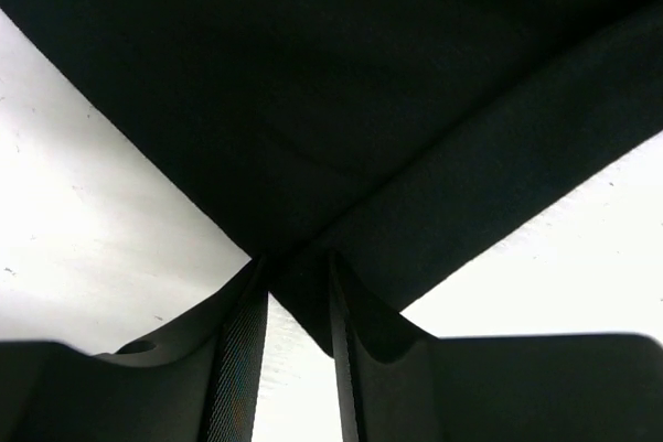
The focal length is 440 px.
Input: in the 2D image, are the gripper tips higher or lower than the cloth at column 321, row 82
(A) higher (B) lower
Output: (B) lower
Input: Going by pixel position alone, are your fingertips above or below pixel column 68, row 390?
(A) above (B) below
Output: (A) above
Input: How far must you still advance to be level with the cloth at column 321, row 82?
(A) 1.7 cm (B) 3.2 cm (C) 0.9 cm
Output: (B) 3.2 cm
